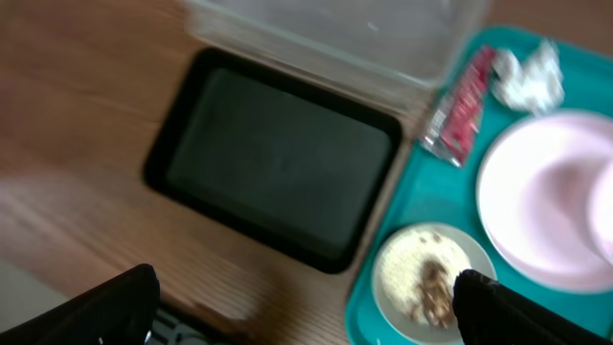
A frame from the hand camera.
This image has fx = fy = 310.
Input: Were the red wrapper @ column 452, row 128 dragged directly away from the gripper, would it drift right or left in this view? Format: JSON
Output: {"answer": "right"}
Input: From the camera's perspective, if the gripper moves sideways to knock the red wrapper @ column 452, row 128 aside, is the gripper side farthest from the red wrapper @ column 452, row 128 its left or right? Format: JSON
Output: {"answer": "left"}
